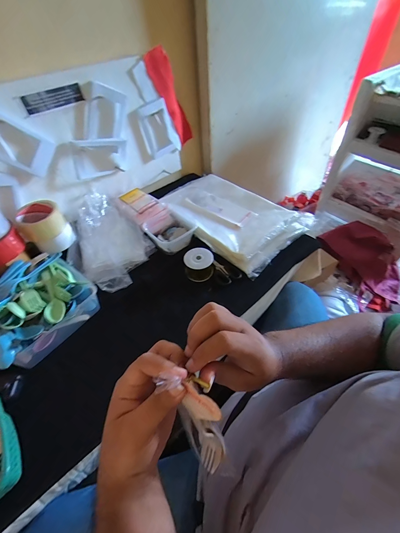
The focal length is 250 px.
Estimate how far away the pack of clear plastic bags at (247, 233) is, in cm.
72.9
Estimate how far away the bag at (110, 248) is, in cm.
63.5
